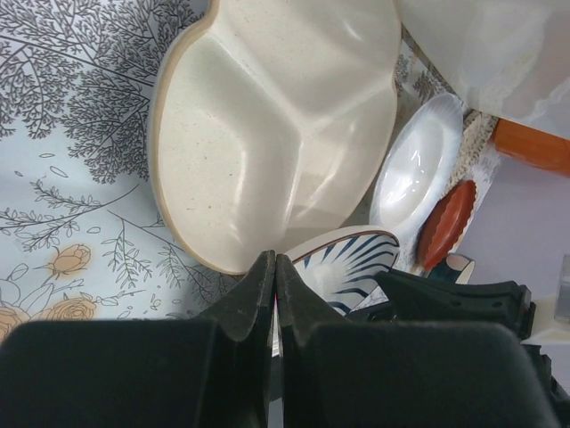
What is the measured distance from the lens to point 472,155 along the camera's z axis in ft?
1.838

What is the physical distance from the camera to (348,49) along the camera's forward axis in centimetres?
24.2

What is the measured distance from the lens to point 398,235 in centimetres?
41.9

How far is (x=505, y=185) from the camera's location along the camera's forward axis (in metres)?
0.778

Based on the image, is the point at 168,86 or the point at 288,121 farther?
the point at 288,121

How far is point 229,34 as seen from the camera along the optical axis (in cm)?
16.1

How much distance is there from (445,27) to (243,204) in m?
0.183

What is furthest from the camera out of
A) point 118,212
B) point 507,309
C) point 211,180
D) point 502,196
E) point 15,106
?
point 502,196

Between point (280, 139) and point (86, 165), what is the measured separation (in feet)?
0.366

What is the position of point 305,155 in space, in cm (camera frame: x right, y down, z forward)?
(1.9, -4.2, 23.9)

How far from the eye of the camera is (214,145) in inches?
8.38

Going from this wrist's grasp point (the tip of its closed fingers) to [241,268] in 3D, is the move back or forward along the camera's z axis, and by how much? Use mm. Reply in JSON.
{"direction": "forward", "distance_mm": 89}

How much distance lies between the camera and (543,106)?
11.38 inches

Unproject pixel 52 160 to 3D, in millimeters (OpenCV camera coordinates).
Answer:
(-108, -27, 166)

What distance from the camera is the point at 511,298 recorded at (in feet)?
0.970

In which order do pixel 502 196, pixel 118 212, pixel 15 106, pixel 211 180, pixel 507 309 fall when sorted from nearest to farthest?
pixel 15 106 < pixel 118 212 < pixel 211 180 < pixel 507 309 < pixel 502 196

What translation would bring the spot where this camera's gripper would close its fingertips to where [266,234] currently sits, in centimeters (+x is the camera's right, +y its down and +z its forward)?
(-0.7, -0.6, 10.2)

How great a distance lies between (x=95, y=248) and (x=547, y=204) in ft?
2.806

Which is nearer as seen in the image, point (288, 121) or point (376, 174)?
point (288, 121)

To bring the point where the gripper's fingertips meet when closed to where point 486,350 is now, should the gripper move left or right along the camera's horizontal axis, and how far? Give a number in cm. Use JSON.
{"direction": "right", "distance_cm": 2.1}

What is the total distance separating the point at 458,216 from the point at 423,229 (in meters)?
0.145

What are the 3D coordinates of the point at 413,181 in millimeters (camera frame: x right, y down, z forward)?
(169, -45, 433)

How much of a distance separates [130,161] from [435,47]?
0.809 feet

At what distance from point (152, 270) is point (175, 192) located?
0.220ft

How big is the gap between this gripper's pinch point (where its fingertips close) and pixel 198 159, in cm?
9.2

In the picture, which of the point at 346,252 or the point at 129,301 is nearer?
the point at 129,301

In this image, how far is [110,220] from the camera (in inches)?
7.85
